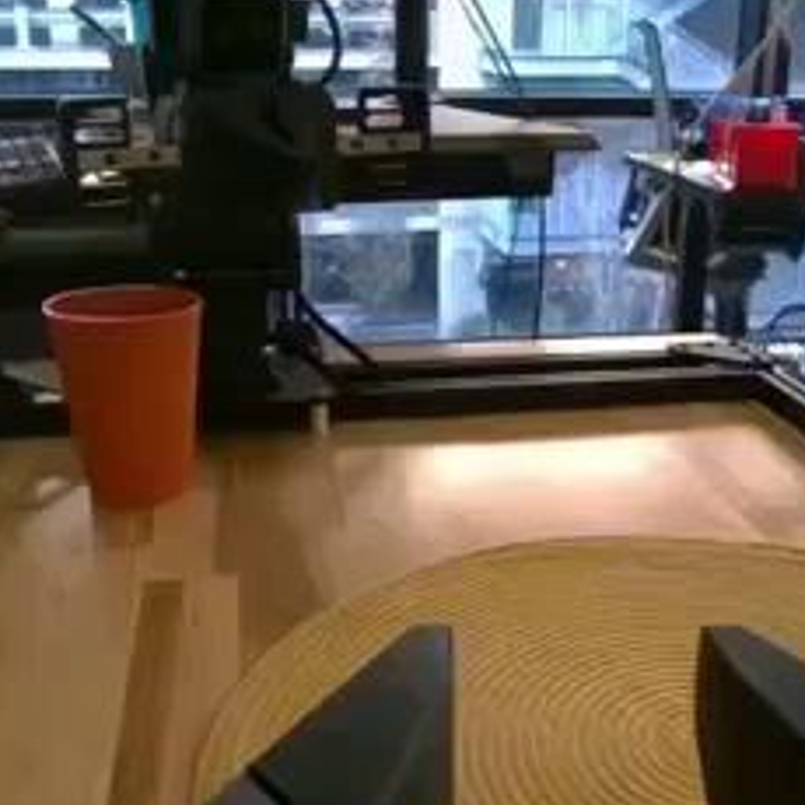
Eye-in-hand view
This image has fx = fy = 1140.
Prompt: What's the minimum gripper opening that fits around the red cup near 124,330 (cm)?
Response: ~6.5 centimetres

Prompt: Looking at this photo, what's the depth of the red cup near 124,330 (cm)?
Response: ~56.9 centimetres

